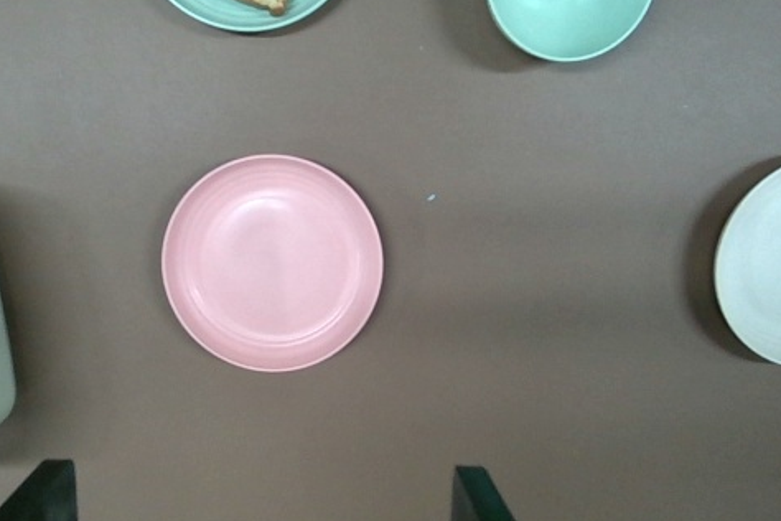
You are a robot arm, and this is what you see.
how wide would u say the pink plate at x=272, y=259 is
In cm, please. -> 19.8 cm
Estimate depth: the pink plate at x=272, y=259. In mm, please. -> 590 mm
